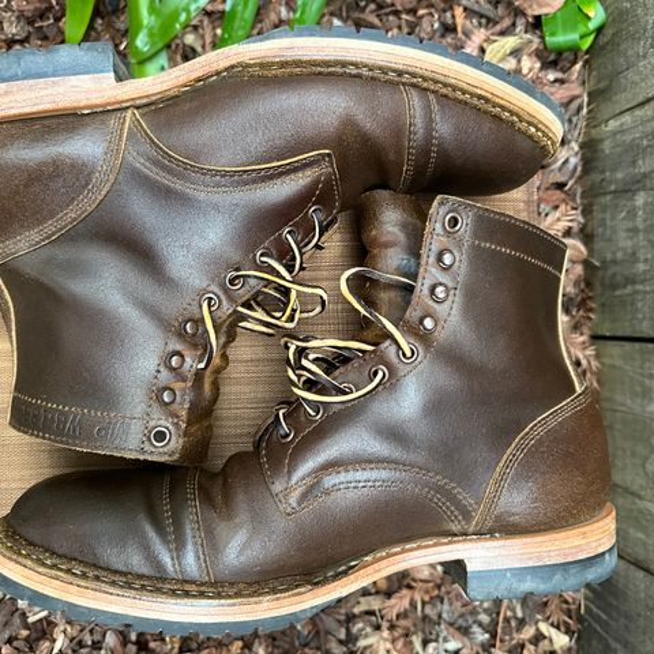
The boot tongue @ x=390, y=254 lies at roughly 57.7 cm from the camera.
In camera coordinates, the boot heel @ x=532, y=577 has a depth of 57.6 cm.
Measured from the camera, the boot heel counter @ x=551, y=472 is 56.6 cm away.
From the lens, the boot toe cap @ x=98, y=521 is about 57.4 cm away.
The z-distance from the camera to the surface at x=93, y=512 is 57.6 cm.
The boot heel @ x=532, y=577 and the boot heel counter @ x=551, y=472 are 5.4 cm apart.
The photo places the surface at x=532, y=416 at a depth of 56.5 cm.
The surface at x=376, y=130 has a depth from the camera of 56.3 cm.
